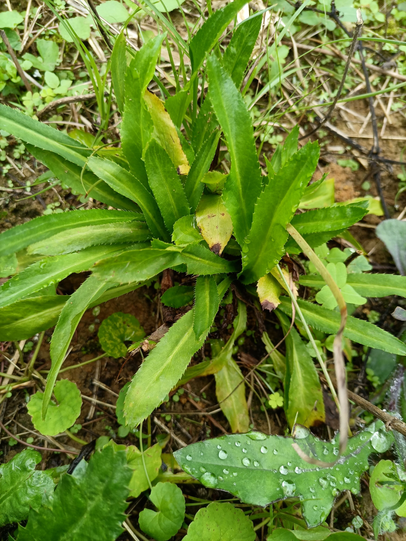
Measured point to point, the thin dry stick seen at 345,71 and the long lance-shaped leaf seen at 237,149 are 87 mm apart.
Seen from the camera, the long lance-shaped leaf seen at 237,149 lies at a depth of 262 mm.
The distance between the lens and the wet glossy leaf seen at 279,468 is 267 mm.
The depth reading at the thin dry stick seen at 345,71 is 268 mm.
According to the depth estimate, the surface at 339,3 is 416 mm from the camera.
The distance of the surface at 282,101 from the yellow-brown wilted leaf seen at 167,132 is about 167 mm.
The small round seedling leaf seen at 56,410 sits 298 mm from the camera.
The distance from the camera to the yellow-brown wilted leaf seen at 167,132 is 282 mm.
